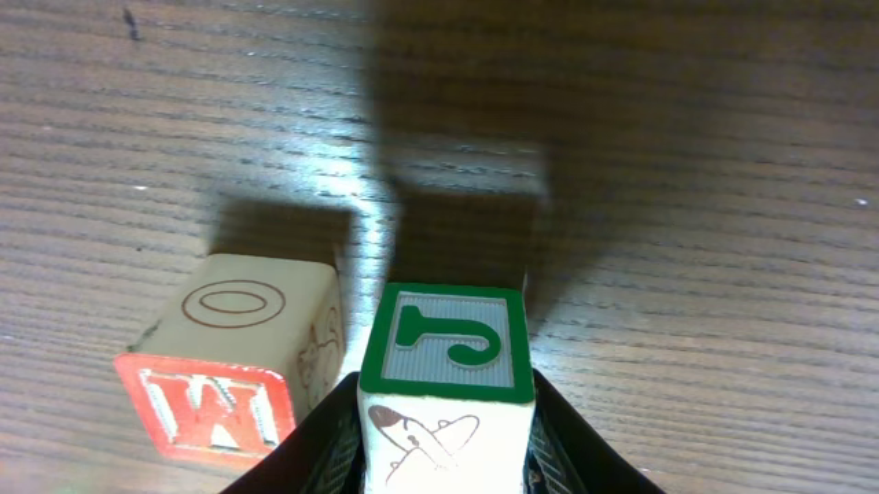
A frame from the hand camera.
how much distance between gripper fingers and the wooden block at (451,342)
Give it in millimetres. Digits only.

23

